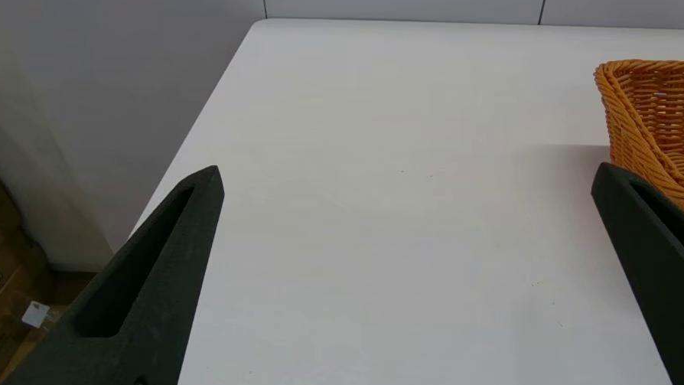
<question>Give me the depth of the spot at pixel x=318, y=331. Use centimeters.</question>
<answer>33.0 cm</answer>
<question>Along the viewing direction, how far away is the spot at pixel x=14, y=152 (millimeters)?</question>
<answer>980 mm</answer>
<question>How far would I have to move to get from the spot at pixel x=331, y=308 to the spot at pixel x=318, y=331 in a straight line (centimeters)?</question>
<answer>2.0 cm</answer>
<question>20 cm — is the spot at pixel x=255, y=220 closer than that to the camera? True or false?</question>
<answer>False</answer>
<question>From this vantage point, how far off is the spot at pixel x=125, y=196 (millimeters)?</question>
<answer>1021 mm</answer>
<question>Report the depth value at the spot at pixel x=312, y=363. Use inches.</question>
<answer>12.3 in</answer>
